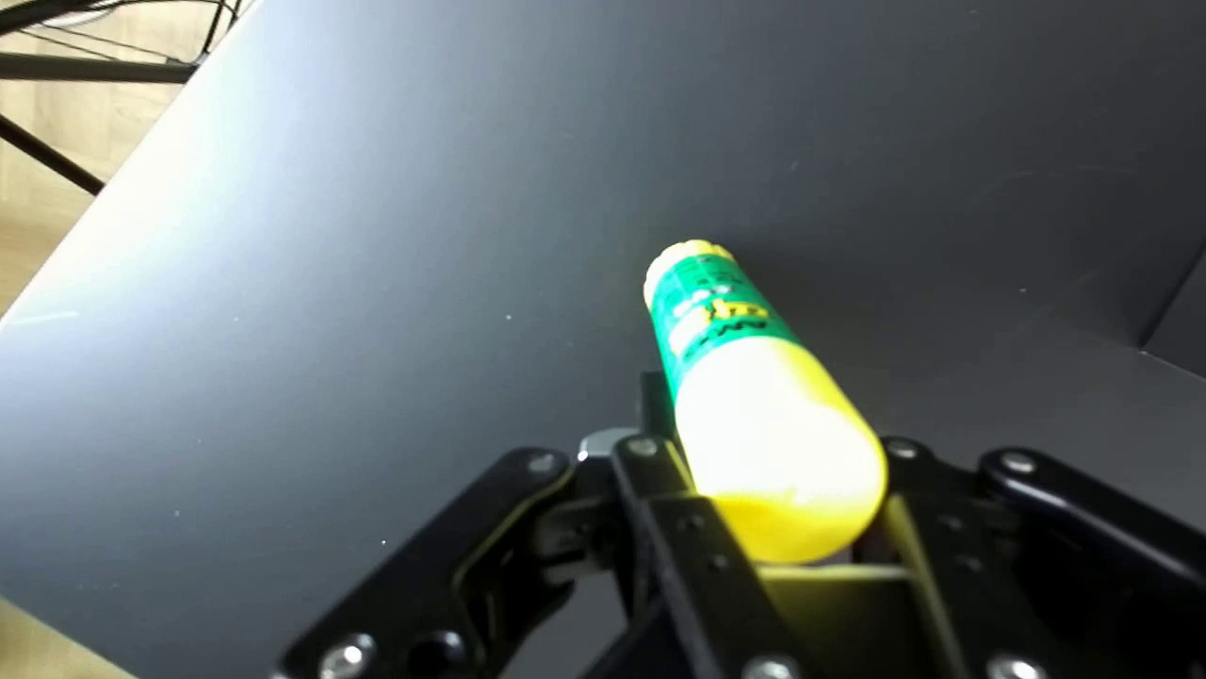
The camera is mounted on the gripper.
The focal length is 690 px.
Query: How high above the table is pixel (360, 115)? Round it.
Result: Its height is 0.00 m.
